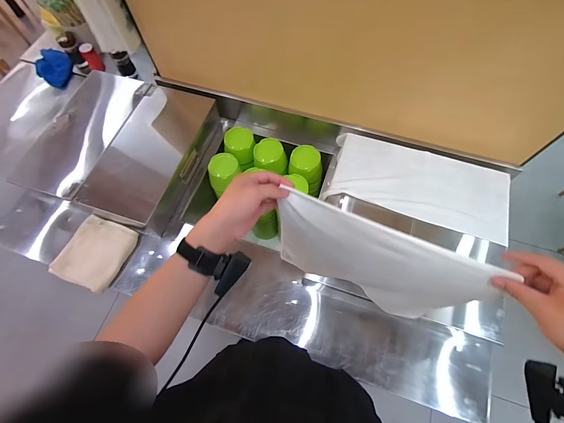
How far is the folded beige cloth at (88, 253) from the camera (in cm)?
79.6
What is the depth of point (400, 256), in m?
0.527
